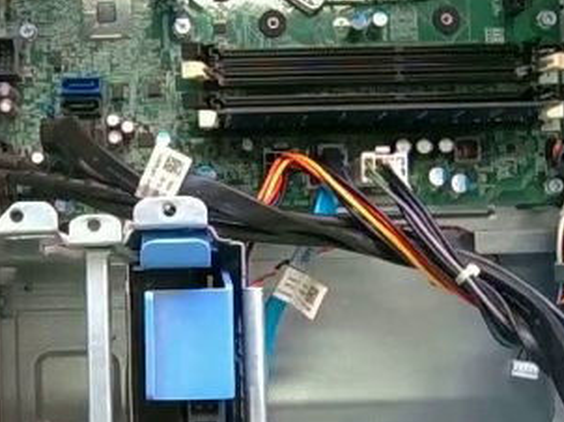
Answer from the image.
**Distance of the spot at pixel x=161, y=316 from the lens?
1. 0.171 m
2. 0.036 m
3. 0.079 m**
1. 0.171 m

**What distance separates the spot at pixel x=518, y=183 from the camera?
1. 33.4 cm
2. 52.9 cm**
1. 33.4 cm

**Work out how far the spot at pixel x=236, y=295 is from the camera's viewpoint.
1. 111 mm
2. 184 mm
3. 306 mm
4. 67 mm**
2. 184 mm

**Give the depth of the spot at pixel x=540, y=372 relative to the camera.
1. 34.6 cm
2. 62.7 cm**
1. 34.6 cm

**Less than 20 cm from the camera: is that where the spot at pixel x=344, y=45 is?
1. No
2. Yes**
1. No

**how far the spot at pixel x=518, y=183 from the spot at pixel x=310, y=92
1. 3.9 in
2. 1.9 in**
1. 3.9 in

